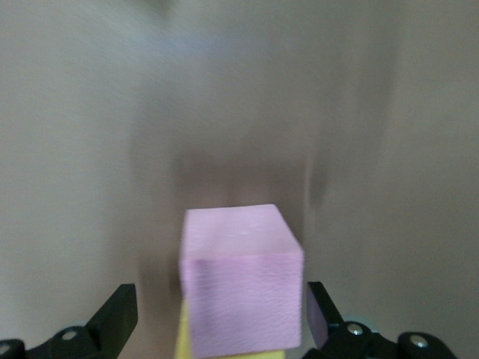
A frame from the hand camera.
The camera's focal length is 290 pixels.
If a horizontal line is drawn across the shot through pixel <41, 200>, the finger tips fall below it.
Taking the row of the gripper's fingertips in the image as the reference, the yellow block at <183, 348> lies below it.
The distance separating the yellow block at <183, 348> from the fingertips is 5.4 centimeters.
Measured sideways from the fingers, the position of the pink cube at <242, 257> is 1.1 centimeters to the right.
